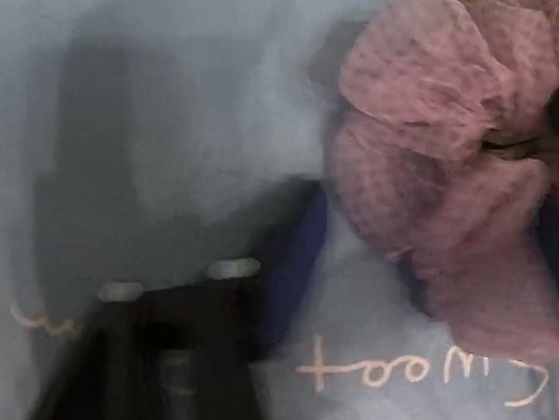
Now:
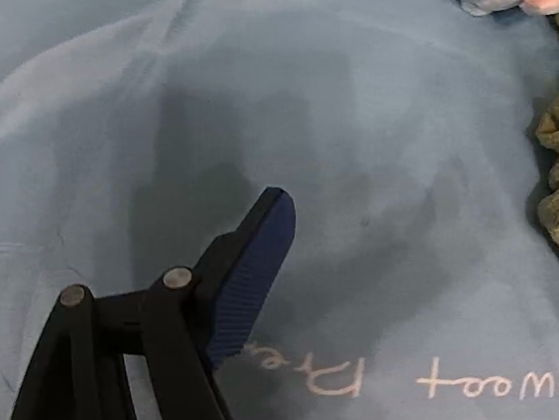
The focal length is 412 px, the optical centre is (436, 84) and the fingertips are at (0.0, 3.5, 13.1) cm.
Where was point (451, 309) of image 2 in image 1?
[335, 274]
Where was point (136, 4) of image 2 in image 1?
out of view
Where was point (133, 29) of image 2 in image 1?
out of view
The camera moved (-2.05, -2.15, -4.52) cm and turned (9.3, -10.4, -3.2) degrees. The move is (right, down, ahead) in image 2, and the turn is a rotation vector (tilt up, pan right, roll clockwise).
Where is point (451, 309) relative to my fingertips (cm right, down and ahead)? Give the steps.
Same point in image 1: (335, 274)
Lens distortion: too large to triangulate
Estimated depth ≈ 15.2 cm
Right of the camera ≈ 0.6 cm
Down from the camera ≈ 9.3 cm
From the fingertips = (right, down, depth) - fingertips = (0.6, 9.3, 15.2) - (0.0, 3.5, 13.1) = (0.6, 5.8, 2.1) cm
If I closed now, would that point be between the fingertips? no
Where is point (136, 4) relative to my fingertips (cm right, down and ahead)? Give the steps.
Same point in image 1: out of view, so can't triangulate
Estimated depth ≈ 17.1 cm
Right of the camera ≈ -15.7 cm
Down from the camera ≈ -4.2 cm
From the fingertips = (right, down, depth) - fingertips = (-15.7, -4.2, 17.1) - (0.0, 3.5, 13.1) = (-15.7, -7.7, 4.0) cm
If I closed now, would that point be between the fingertips? no
